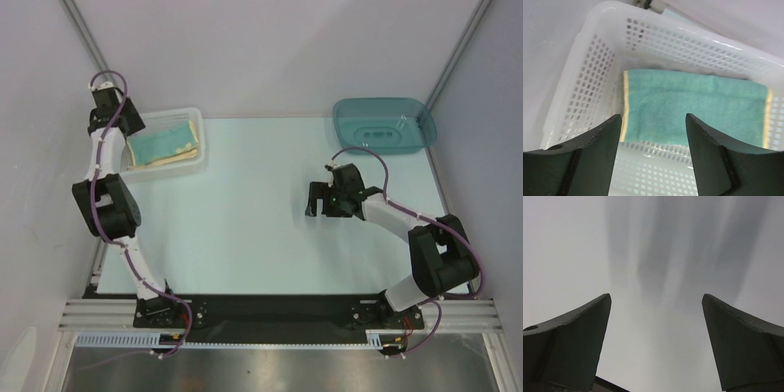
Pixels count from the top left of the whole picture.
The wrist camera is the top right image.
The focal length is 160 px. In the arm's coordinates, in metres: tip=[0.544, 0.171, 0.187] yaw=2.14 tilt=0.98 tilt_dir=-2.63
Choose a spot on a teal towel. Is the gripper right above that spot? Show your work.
Teal towel: pixel (693, 108)
Where the gripper would land: (648, 110)
Gap right in the image: about 0.082 m
Gap up in the image: about 0.002 m
Image right, in the arm's axes = (cos(yaw), sin(yaw)) = (cos(2.14), sin(2.14)) = (-0.539, 0.842)
Image up, in the arm's axes = (-sin(yaw), cos(yaw)) = (-0.842, -0.539)
Move = gap right * image right + gap up * image up = 0.082 * (-0.539, 0.842) + 0.002 * (-0.842, -0.539) = (-0.046, 0.068) m
Target = tip + move = (0.544, 0.171) + (-0.046, 0.068) = (0.498, 0.239) m
Distance to move = sqrt((-0.046)^2 + 0.068^2) = 0.082 m
Lined up (within 0.02 m)? 0.082 >= 0.02, so no
